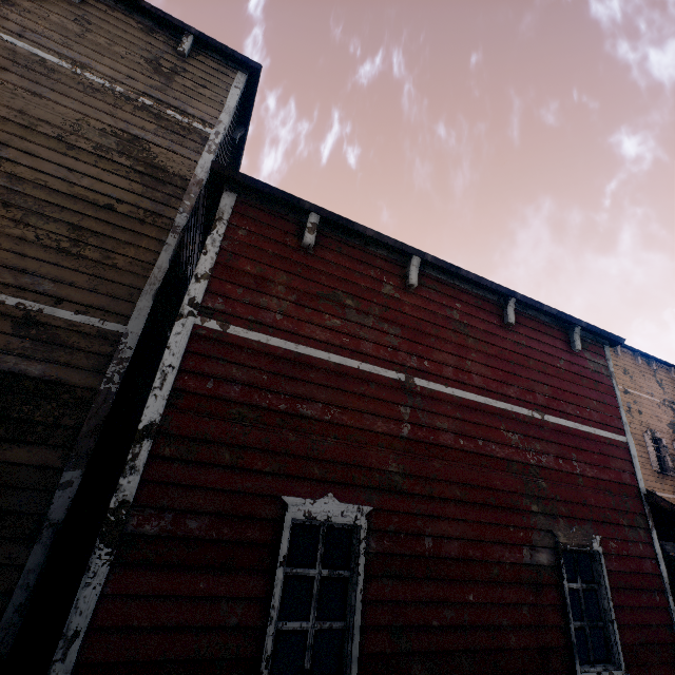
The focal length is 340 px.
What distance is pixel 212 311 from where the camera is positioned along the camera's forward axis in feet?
12.9

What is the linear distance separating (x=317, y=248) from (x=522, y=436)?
168 inches

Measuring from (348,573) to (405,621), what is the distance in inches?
31.3

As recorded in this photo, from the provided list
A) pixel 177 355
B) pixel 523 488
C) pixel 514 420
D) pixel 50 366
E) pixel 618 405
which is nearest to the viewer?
pixel 177 355

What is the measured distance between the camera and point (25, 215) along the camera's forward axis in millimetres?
4312

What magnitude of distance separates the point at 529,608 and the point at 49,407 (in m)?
6.21

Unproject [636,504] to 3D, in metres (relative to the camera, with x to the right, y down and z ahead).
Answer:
(5.12, 2.86, 5.78)

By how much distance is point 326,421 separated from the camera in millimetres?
4016

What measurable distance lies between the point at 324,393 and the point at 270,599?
6.79ft

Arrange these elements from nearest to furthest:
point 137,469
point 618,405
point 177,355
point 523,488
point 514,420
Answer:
point 137,469 < point 177,355 < point 523,488 < point 514,420 < point 618,405

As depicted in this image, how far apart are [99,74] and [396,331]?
6.38 meters

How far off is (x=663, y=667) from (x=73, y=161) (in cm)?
1106

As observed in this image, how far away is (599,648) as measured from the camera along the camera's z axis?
5.81 m

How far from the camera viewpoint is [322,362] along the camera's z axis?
4.28 metres

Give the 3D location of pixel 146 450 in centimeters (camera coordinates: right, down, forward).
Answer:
(-179, 106, 315)

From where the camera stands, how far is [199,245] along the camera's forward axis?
25.4 feet

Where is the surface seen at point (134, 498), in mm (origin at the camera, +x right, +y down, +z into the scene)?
(-1812, 1435, 3012)

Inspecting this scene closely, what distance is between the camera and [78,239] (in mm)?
4461

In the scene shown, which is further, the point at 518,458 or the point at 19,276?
the point at 518,458

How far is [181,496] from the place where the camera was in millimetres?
3168

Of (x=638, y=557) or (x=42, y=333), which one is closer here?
(x=42, y=333)

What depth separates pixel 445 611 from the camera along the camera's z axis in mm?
3801
